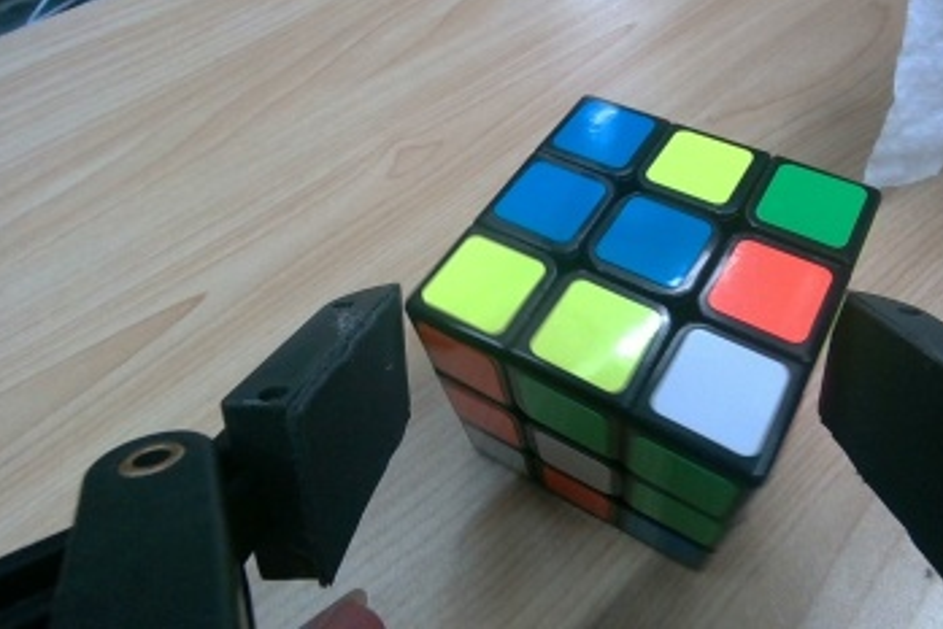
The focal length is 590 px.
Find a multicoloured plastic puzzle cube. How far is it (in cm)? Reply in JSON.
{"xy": [622, 309], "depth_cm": 7.4}
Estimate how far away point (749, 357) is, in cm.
7.6
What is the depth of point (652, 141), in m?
0.099
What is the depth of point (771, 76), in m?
0.202
